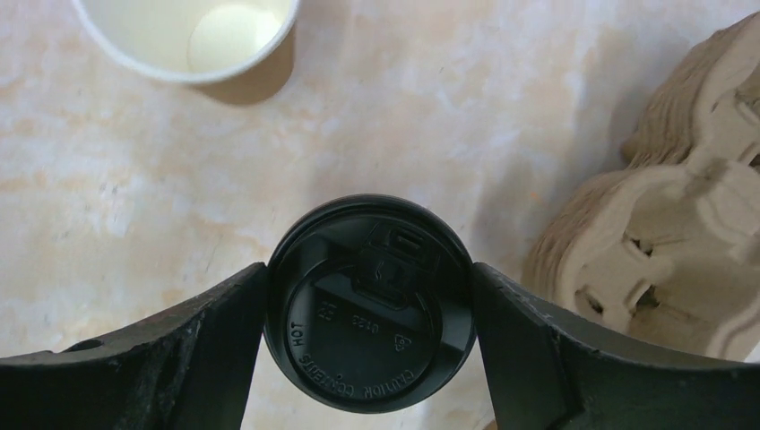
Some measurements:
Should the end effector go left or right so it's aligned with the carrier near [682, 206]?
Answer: Right
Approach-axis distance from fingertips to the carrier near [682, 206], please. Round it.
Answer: Approximately 5 cm
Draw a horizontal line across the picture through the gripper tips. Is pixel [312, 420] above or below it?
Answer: Below
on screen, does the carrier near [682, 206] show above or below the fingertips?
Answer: Above
